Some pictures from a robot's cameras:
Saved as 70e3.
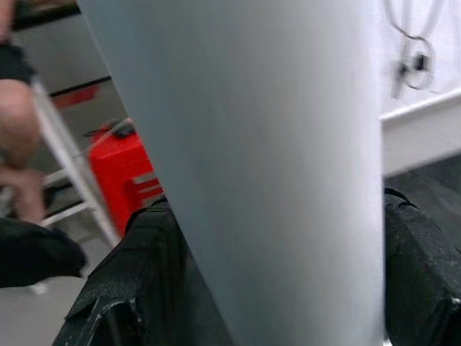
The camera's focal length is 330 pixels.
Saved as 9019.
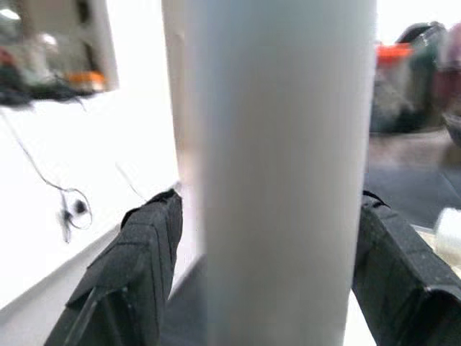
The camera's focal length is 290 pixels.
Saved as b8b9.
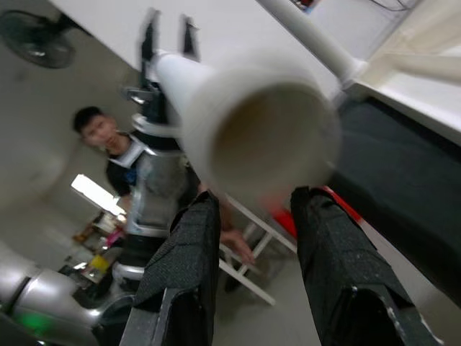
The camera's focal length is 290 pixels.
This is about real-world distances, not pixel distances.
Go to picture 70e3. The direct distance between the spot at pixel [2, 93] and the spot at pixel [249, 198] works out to 113.0 cm.
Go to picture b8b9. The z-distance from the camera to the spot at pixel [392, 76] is 40.8 cm.
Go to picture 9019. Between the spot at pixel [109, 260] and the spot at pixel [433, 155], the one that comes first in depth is the spot at pixel [109, 260].
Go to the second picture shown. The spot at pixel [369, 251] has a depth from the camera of 7.4 cm.
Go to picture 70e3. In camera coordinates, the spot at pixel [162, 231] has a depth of 7.5 cm.
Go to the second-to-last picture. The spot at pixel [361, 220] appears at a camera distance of 7.6 cm.
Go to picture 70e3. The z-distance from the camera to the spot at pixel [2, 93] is 94.7 cm.
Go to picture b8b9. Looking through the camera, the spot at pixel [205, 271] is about 6.4 cm away.
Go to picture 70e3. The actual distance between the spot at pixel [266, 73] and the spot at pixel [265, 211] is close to 2.2 cm.
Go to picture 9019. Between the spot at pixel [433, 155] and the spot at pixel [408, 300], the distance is 96.9 cm.
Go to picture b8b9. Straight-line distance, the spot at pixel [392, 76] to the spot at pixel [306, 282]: 42.3 cm.
